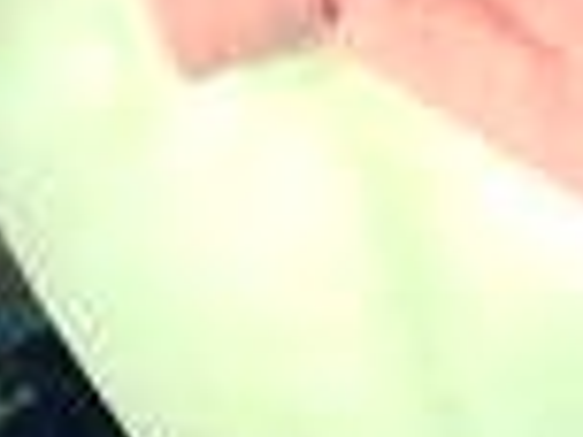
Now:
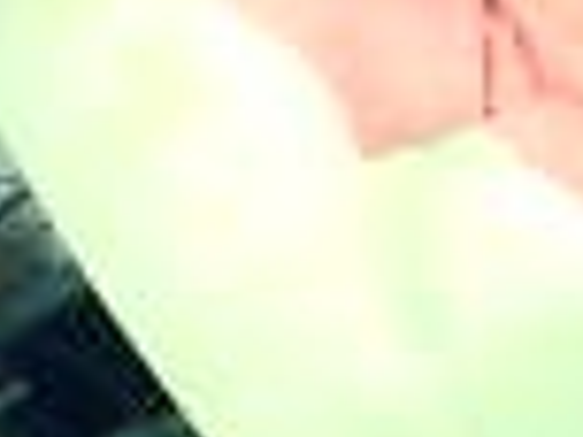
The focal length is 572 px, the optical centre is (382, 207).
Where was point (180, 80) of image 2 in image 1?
[109, 110]
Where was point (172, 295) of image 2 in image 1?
[124, 349]
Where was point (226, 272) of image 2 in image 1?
[173, 335]
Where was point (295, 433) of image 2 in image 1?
out of view
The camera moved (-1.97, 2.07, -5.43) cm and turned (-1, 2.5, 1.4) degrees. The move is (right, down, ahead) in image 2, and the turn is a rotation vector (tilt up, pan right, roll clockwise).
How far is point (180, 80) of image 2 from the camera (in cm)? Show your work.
Same point in image 1: (109, 110)
Lens distortion: too large to triangulate
Estimated depth: about 25.0 cm
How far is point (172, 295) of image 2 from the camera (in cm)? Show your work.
Same point in image 1: (124, 349)
Lens distortion: too large to triangulate
Estimated depth: about 33.2 cm
